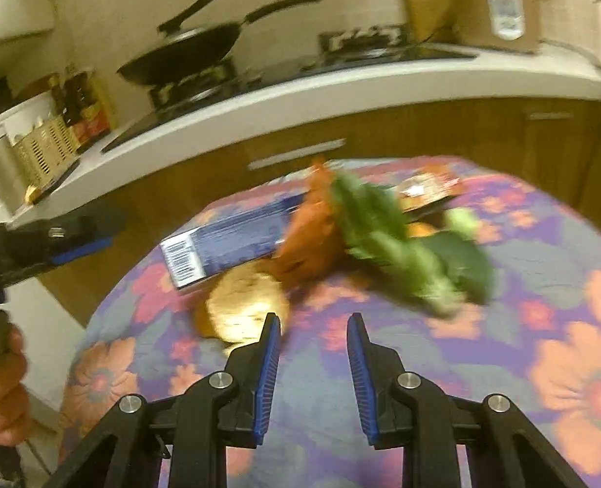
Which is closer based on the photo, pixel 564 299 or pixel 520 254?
pixel 564 299

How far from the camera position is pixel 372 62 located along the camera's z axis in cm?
43.5

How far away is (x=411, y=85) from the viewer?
1.197 ft

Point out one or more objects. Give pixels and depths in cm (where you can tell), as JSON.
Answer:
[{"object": "black pan", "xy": [189, 52], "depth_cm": 50.5}, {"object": "orange wrapper", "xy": [311, 232], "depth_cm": 20.7}, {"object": "flowered cloth", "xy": [600, 374]}]

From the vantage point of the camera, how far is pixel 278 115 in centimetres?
38.4

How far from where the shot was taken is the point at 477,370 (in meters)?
0.155

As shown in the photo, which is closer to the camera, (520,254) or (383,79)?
(520,254)

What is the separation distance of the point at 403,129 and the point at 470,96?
0.414 feet

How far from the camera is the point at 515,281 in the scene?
19.0 centimetres

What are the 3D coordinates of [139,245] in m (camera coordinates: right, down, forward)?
(-0.304, 0.002, 0.509)

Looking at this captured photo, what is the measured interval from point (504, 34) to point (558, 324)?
0.717 m

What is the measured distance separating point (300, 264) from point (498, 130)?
0.456 m

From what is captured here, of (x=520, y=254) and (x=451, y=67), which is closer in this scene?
(x=520, y=254)

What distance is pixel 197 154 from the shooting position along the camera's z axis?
40.7 cm

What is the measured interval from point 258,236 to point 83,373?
249 millimetres

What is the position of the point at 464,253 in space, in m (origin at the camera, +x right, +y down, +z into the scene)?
(0.120, 0.006, 0.197)

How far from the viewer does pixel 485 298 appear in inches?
7.46

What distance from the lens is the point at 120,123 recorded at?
85.1 centimetres
